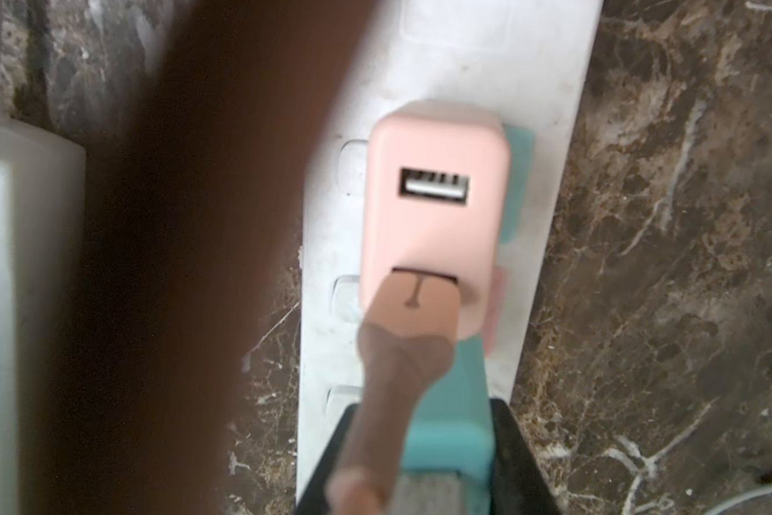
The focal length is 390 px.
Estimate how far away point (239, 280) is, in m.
0.159
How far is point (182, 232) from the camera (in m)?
0.152
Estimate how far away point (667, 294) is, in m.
0.164
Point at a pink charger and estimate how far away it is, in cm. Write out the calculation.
Position in the image: (439, 152)
Endpoints: (365, 209), (499, 226)
Size in the image = sqrt((499 - 365)^2 + (226 - 209)^2) = 135 px
Physical size: about 2.4 cm
Depth = focal length * physical size / size in the image = 390 * 2.4 / 135 = 6.9 cm
